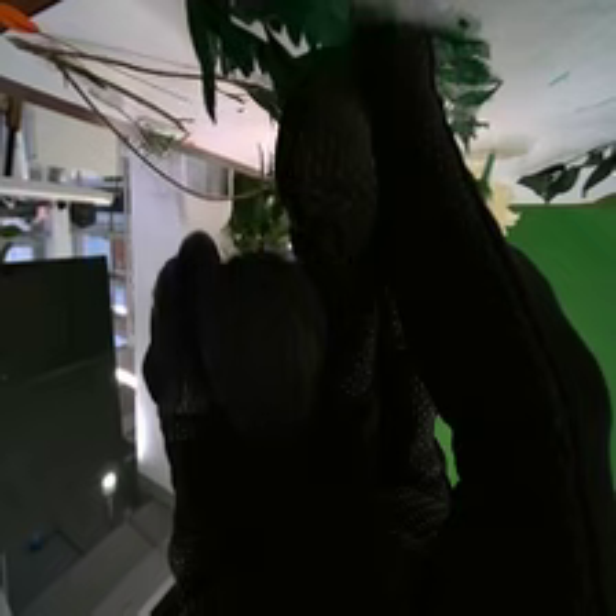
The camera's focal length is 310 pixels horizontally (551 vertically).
point (155, 188) distance from viewpoint ... 3.00 metres
point (600, 295) camera depth ... 1.11 metres
deeper of point (147, 259) and point (78, 422) ... point (147, 259)
point (144, 504) camera distance ... 3.38 metres
point (130, 540) depth value ... 3.11 metres
point (67, 287) camera range ... 0.76 metres
range point (130, 540) to point (147, 259) ... 1.60 metres
